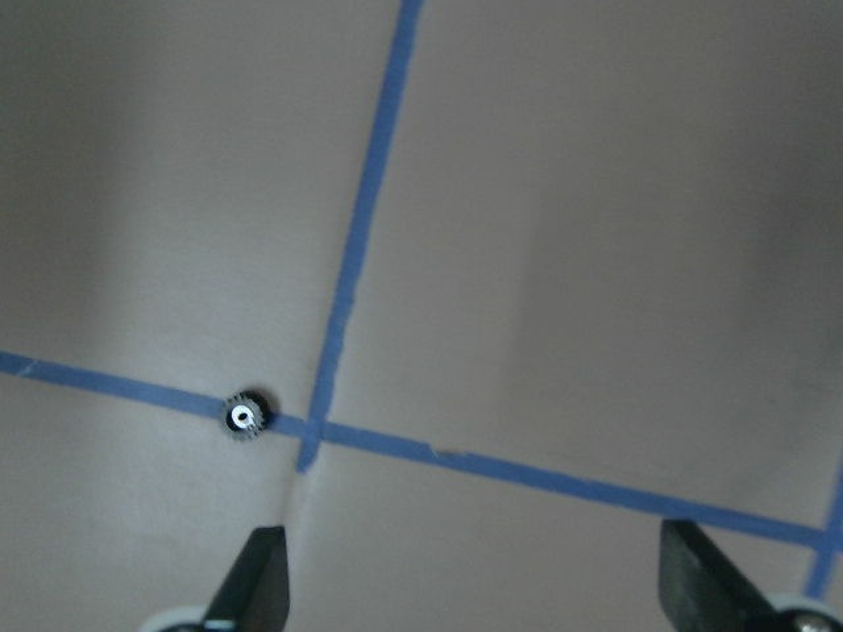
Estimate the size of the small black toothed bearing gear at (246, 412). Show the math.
Real size ≈ 2.3 cm
Edges: (228, 431), (262, 396)
Apparent size = √((262 − 228)² + (431 − 396)²) = 49 px
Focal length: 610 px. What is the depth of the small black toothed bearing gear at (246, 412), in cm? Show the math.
Distance = focal length × real size ÷ apparent size = 610 × 2.3 ÷ 49 = 28.6 cm
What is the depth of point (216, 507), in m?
0.294
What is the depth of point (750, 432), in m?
0.280
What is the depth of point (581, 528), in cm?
28.8
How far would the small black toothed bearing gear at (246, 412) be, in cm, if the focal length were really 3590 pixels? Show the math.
Distance = focal length × real size ÷ apparent size = 3590 × 2.3 ÷ 49 = 168.5 cm
